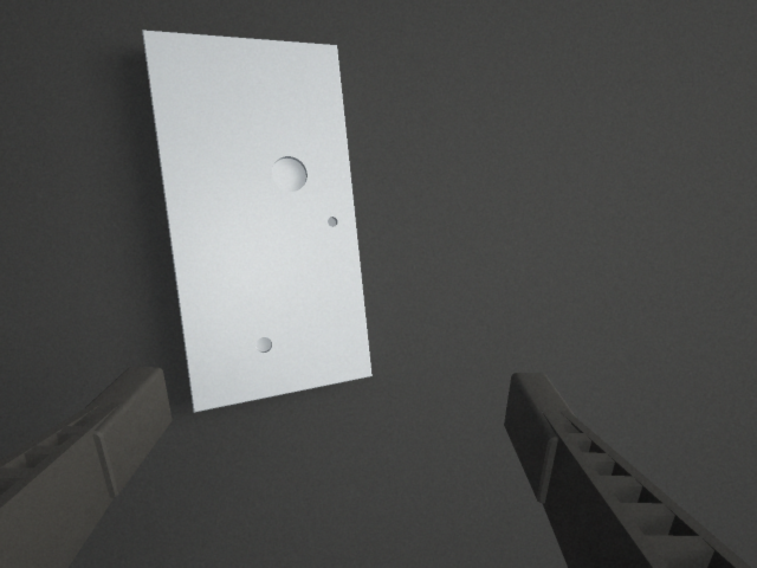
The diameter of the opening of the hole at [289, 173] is 1.6 centimetres.
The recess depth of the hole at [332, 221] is 0.4 centimetres.
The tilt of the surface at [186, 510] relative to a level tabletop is 0 degrees.
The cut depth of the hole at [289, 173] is 0.3 centimetres.
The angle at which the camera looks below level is 71 degrees.
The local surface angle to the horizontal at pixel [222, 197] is 0 degrees.
